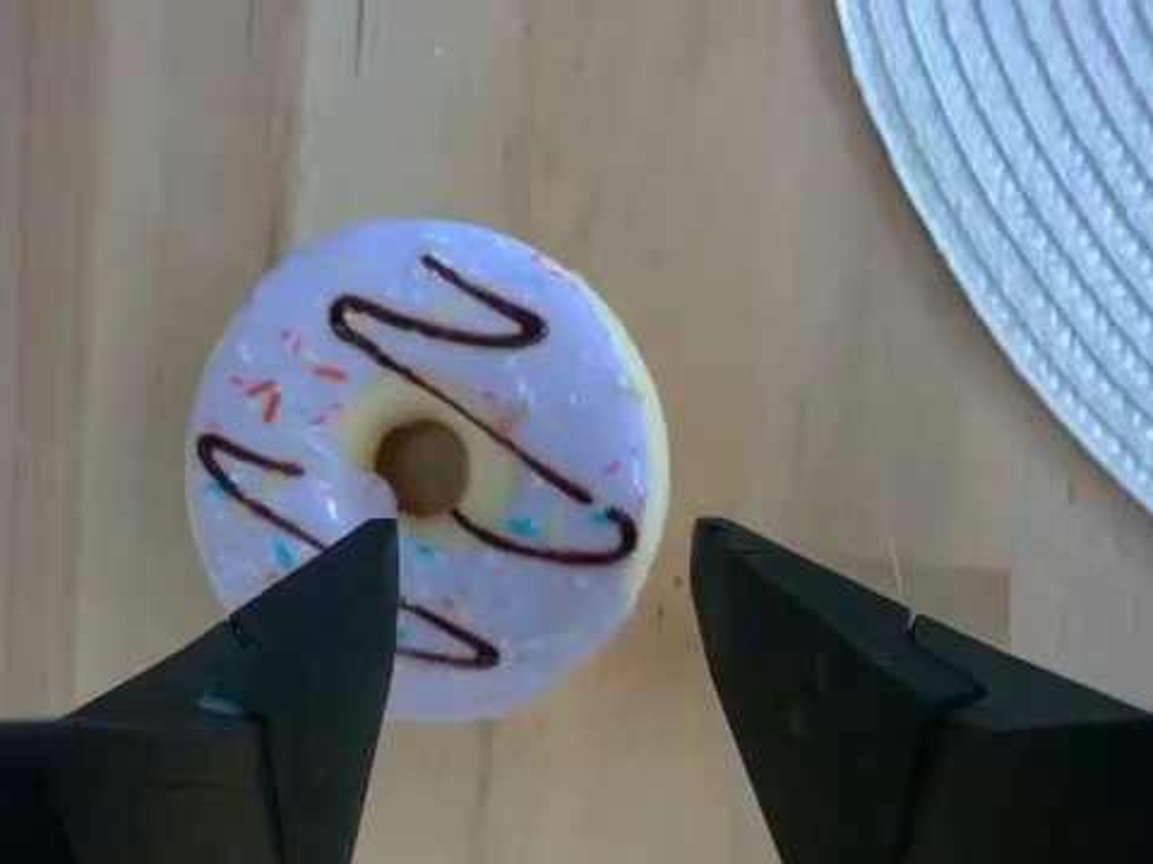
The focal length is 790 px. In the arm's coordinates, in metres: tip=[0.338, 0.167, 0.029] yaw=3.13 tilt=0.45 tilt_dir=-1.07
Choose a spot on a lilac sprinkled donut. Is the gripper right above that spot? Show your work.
Lilac sprinkled donut: at (419, 469)
Going straight down, the gripper lands at: (570, 558)
Gap right in the picture ~ -0.026 m
Gap up in the picture ~ 0.013 m
Picture right, in the arm's axes = (cos(yaw), sin(yaw)) = (cos(3.13), sin(3.13)) = (-1.000, 0.012)
Picture up, in the arm's axes = (-sin(yaw), cos(yaw)) = (-0.012, -1.000)
Move = gap right * picture right + gap up * picture up = -0.026 * (-1.000, 0.012) + 0.013 * (-0.012, -1.000) = (0.026, -0.013) m
Target = tip + move = (0.338, 0.167) + (0.026, -0.013) = (0.364, 0.154) m
Length of the move = sqrt(0.026**2 + (-0.013)**2) = 0.029 m
Lined up (within 0.02 m)? 0.029 >= 0.02, so no
